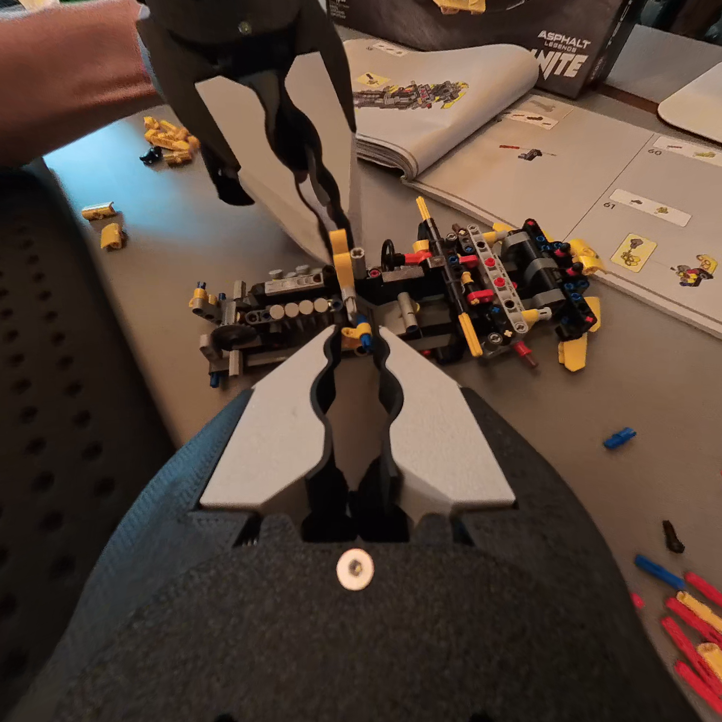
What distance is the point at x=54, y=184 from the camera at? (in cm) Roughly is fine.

29 cm.

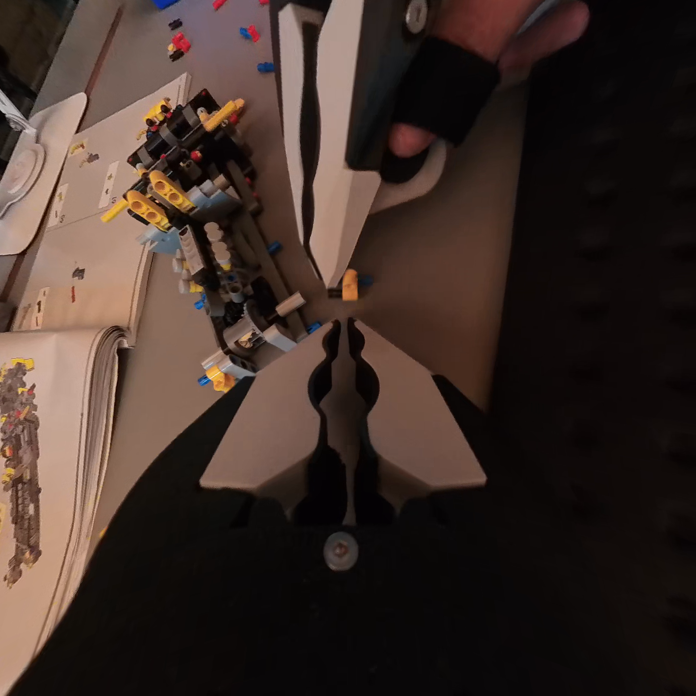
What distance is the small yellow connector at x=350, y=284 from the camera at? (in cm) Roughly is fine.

15 cm.

